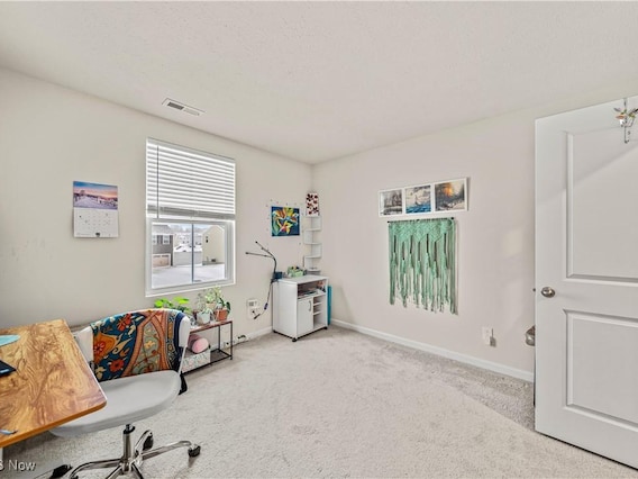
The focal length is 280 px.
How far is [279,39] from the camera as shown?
5.35ft

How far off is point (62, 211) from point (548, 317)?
11.5 feet

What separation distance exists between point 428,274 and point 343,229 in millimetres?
1333

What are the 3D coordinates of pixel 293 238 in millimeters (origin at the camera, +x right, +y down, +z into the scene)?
(-342, -9, 4034)

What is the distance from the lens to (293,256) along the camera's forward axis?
4038 millimetres

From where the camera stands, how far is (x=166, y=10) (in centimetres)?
145

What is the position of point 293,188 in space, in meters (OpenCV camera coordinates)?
(-0.34, -0.72, 4.03)

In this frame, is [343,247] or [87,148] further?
[343,247]

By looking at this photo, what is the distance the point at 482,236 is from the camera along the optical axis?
266cm

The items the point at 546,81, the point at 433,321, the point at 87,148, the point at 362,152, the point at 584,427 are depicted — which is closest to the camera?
the point at 584,427

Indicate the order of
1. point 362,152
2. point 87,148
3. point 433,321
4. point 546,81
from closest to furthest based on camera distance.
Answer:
point 546,81
point 87,148
point 433,321
point 362,152

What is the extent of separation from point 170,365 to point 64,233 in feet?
4.50

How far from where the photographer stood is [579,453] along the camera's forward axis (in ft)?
5.19

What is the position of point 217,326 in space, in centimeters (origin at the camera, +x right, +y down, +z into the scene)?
(-103, 89, 297)

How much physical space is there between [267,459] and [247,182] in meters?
2.73

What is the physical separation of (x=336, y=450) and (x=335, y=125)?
2.64 m

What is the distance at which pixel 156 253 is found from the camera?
282 centimetres

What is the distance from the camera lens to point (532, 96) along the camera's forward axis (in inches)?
85.9

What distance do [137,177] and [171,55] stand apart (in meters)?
1.23

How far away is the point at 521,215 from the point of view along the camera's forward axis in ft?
7.92

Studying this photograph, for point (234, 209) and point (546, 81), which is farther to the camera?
point (234, 209)

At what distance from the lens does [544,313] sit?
1.73 metres

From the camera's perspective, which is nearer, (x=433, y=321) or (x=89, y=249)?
(x=89, y=249)
